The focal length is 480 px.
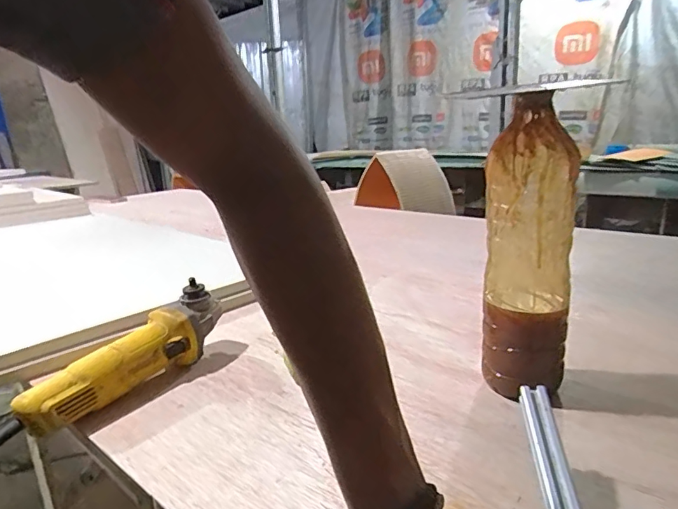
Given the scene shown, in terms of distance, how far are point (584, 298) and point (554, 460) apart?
0.53 metres

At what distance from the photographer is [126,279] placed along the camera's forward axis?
197.7cm

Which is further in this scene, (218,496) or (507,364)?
(507,364)

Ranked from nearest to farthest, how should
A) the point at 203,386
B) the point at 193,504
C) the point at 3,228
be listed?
the point at 193,504 < the point at 203,386 < the point at 3,228

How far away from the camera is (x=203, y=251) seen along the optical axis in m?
2.00

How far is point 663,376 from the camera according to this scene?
21.53 inches

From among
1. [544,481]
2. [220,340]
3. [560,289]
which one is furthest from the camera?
[220,340]

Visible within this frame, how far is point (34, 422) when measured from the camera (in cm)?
46.5

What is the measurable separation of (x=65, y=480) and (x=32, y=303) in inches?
26.58

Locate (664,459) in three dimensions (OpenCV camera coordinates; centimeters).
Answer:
(28.1, 17.7, 41.6)

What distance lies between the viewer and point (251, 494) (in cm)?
39.7

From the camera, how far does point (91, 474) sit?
167.7 cm

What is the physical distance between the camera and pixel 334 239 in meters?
0.28

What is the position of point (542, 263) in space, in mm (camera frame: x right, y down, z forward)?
(197, 9, 464)

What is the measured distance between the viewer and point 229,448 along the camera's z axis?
45.8cm

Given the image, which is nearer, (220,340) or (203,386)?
(203,386)

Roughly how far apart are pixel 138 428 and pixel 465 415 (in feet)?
1.10

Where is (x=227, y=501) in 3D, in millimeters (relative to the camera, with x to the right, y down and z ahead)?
(-91, 200, 390)

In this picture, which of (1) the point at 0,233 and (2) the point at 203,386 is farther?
(1) the point at 0,233

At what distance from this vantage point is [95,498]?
1621 mm

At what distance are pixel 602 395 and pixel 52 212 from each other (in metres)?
1.99

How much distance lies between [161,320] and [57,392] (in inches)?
5.66

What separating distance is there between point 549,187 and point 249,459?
0.38 meters
